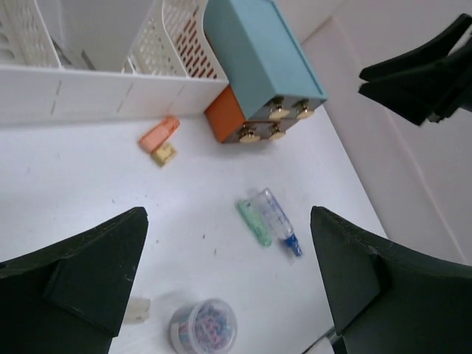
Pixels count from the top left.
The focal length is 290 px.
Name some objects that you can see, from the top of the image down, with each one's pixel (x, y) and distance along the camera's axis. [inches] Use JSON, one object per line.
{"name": "white plastic basket", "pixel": [25, 39], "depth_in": 13.1}
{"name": "white plastic basket", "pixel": [174, 42], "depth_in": 20.6}
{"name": "blue box", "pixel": [270, 75], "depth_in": 16.6}
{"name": "white object", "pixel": [35, 88], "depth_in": 11.2}
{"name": "orange box", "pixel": [226, 119], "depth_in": 19.2}
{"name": "orange box", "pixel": [158, 135], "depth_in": 16.6}
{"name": "yellow block", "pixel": [162, 155], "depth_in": 16.2}
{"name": "white object", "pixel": [59, 182], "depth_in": 12.7}
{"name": "green eraser", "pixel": [254, 220], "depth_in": 18.6}
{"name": "clear bottle with blue cap", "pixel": [277, 223], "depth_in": 19.5}
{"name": "clear round container", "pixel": [208, 327], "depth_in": 12.1}

